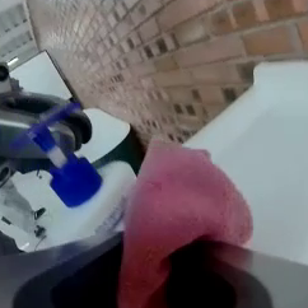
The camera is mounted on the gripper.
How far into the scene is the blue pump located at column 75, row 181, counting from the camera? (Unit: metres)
0.120 metres
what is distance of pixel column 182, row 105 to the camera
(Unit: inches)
27.9 inches
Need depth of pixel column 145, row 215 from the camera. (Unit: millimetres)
83 millimetres
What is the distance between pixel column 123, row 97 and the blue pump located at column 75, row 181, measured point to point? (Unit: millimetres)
1156 millimetres
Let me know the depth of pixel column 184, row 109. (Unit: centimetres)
72.1 centimetres
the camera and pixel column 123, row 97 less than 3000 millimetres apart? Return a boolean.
true
